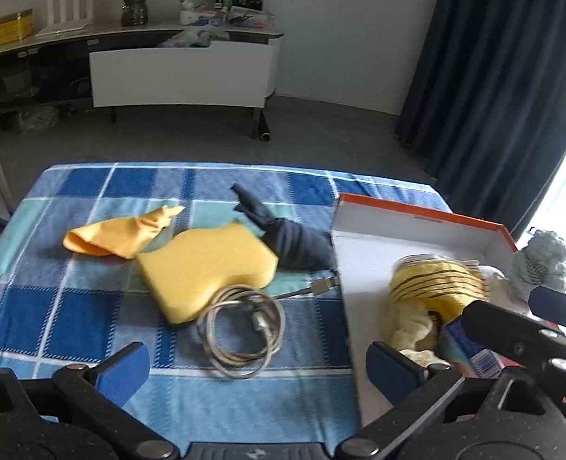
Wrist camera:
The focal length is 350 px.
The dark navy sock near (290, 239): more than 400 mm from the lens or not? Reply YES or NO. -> NO.
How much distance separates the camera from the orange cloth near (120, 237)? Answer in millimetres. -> 289
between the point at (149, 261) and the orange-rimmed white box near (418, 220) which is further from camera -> orange-rimmed white box near (418, 220)
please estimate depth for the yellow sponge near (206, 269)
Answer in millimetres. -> 270
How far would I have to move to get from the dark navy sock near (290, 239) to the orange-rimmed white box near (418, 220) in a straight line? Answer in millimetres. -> 160
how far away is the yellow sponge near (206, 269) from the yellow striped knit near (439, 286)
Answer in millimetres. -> 187
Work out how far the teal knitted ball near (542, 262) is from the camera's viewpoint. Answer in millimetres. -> 263
